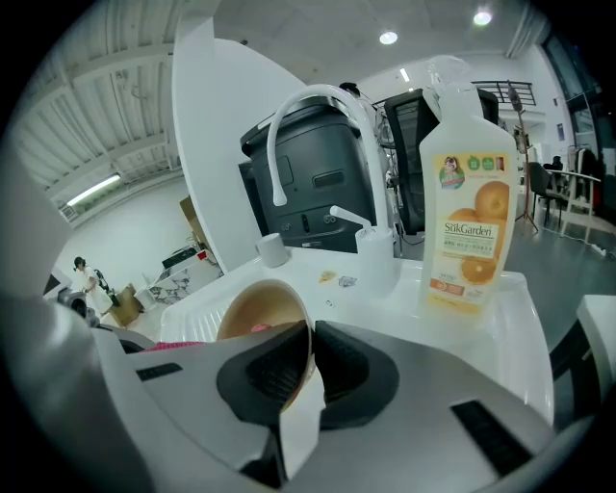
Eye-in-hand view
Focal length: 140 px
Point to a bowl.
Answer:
<257, 313>
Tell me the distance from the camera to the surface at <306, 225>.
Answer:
about 67.8 centimetres
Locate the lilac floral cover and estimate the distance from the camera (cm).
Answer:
no lilac floral cover visible
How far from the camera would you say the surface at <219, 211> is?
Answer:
about 60.7 centimetres
